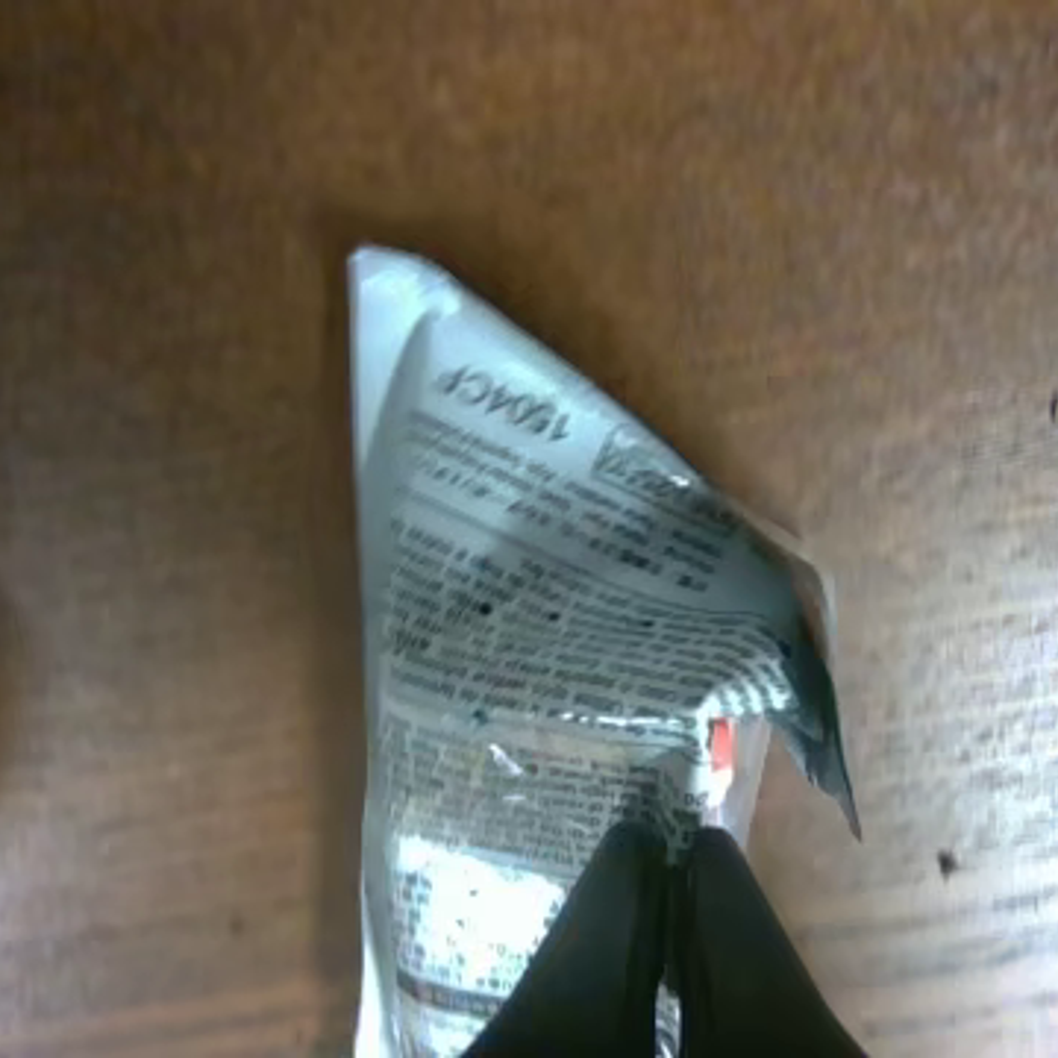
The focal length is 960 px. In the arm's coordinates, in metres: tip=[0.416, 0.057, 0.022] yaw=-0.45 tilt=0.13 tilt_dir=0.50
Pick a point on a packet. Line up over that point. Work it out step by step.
Packet: pixel (598, 618)
Going straight down, the gripper lands at: (650, 763)
Error right in the image ≈ -0.005 m
Error up in the image ≈ 0.018 m
Image right, in the arm's axes = (cos(yaw), sin(yaw)) = (cos(-0.45), sin(-0.45)) = (0.900, -0.435)
Image up, in the arm's axes = (-sin(yaw), cos(yaw)) = (0.435, 0.900)
Move = error right * image right + error up * image up = -0.005 * (0.900, -0.435) + 0.018 * (0.435, 0.900) = (0.003, 0.018) m
New position = tip + move = (0.416, 0.057) + (0.003, 0.018) = (0.419, 0.075) m
Distance to move = sqrt(0.003^2 + 0.018^2) = 0.018 m
Already lined up (within 0.02 m)? 0.018 < 0.02, so yes
